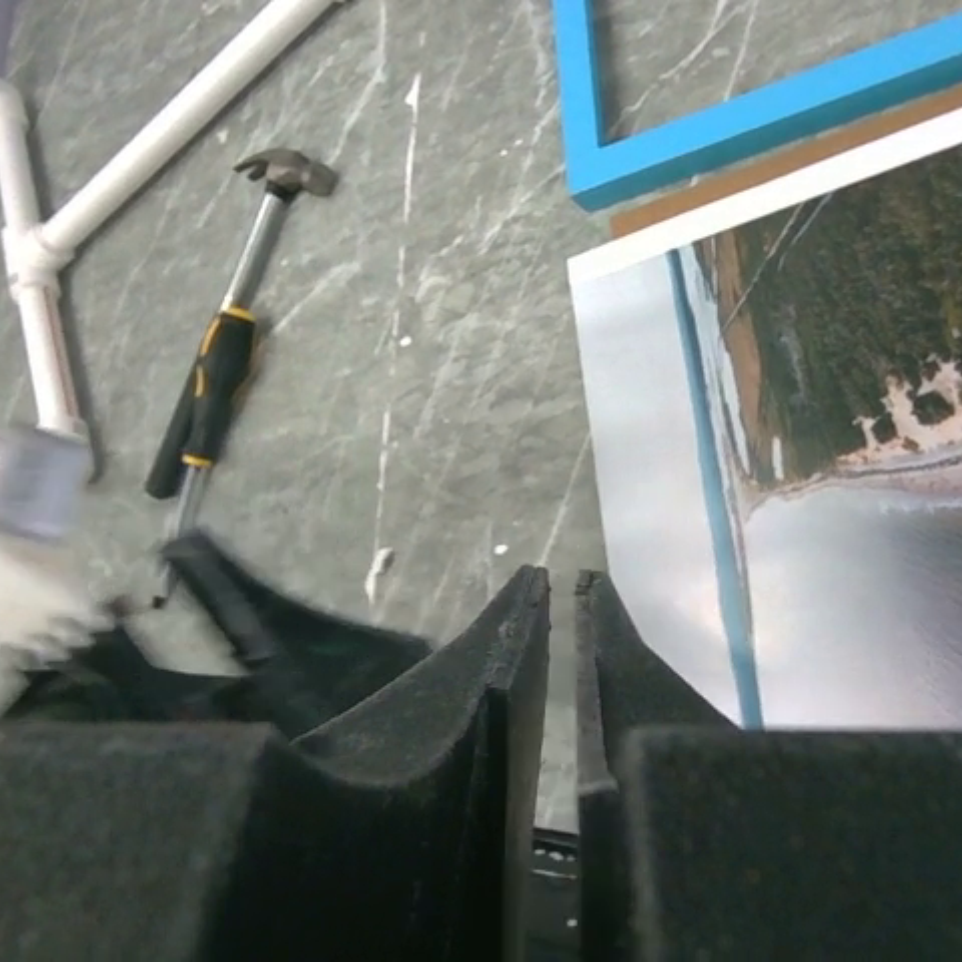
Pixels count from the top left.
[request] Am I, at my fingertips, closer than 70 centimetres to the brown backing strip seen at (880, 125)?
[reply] Yes
